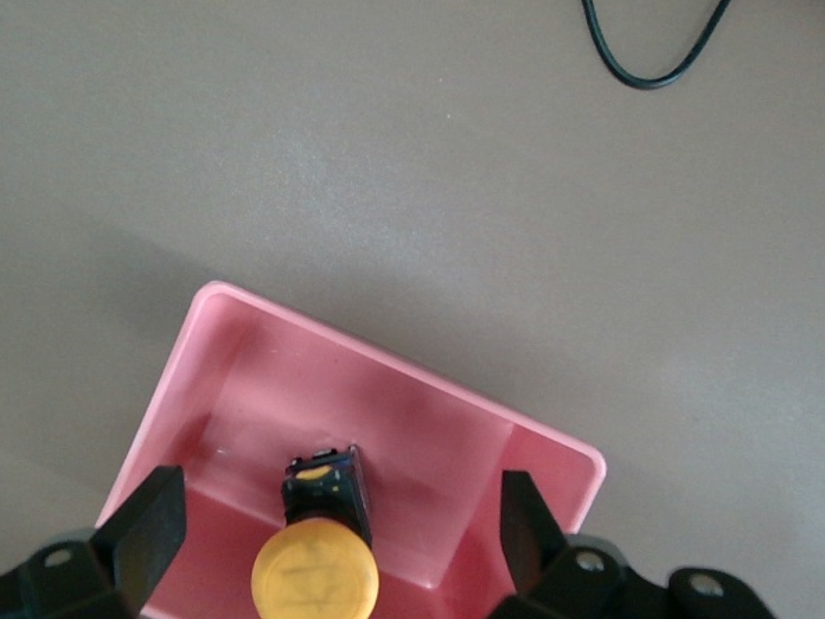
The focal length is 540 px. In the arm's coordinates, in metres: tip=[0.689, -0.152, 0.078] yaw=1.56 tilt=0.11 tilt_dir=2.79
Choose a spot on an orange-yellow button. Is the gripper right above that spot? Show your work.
Orange-yellow button: at (313, 573)
Spot straight below the gripper: (351, 419)
Error right in the picture ≈ -0.010 m
Error up in the picture ≈ -0.026 m
Picture right, in the arm's axes = (cos(yaw), sin(yaw)) = (cos(1.56), sin(1.56)) = (0.011, 1.000)
Picture up, in the arm's axes = (-sin(yaw), cos(yaw)) = (-1.000, 0.011)
Move = error right · picture right + error up · picture up = -0.010 · (0.011, 1.000) + (-0.026) · (-1.000, 0.011) = (0.026, -0.010) m
Target = tip + move = (0.689, -0.152) + (0.026, -0.010) = (0.715, -0.162) m
Distance to move = √(0.026² + (-0.010)²) = 0.028 m
Lined up (within 0.02 m)? 0.028 ≥ 0.02, so no
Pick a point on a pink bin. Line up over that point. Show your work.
Pink bin: at (408, 404)
Spot straight below the gripper: (351, 419)
Error right in the picture ≈ 0.026 m
Error up in the picture ≈ 0.007 m
Picture right, in the arm's axes = (cos(yaw), sin(yaw)) = (cos(1.56), sin(1.56)) = (0.011, 1.000)
Picture up, in the arm's axes = (-sin(yaw), cos(yaw)) = (-1.000, 0.011)
Move = error right · picture right + error up · picture up = 0.026 · (0.011, 1.000) + 0.007 · (-1.000, 0.011) = (-0.007, 0.026) m
Target = tip + move = (0.689, -0.152) + (-0.007, 0.026) = (0.682, -0.126) m
Distance to move = √((-0.007)² + 0.026²) = 0.027 m
Already lined up (within 0.02 m)? 0.027 ≥ 0.02, so no
